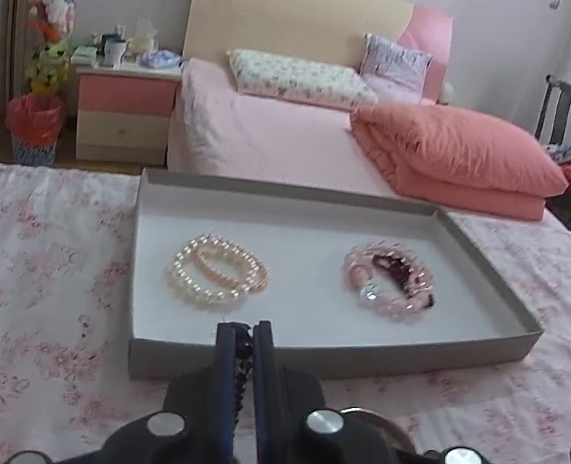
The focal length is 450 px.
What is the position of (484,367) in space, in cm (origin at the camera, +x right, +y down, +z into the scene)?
(16.3, 10.9, 32.7)

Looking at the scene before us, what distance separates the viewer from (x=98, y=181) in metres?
0.415

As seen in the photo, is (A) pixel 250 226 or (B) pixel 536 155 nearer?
(A) pixel 250 226

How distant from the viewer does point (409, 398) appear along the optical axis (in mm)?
284

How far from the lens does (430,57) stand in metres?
2.302

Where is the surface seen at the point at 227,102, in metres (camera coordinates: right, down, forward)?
(-0.215, -0.496, 1.643)

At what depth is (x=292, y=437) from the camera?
8.0 centimetres

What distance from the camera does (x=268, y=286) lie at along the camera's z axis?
348 mm

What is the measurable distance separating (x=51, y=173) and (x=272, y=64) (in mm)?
1660

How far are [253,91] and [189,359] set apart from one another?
167.2 centimetres

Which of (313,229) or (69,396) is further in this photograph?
(313,229)

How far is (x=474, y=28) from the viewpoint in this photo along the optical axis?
2416 millimetres

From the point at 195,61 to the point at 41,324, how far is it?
1.990 m

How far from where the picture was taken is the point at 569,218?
7.568 feet

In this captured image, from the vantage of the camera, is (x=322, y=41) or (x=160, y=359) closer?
(x=160, y=359)

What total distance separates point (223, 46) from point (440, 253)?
74.44 inches

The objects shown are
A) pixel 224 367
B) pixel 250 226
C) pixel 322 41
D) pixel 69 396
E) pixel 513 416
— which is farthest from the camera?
pixel 322 41

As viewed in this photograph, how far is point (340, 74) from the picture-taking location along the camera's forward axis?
2.061 metres

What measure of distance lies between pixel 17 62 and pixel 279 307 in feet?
6.988

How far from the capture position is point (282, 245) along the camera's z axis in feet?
1.305

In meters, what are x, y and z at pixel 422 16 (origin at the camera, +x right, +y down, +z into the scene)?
(0.796, -1.205, 2.232)

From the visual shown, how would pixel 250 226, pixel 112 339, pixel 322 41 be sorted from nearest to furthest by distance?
pixel 112 339, pixel 250 226, pixel 322 41

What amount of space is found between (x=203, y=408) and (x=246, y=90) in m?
1.800
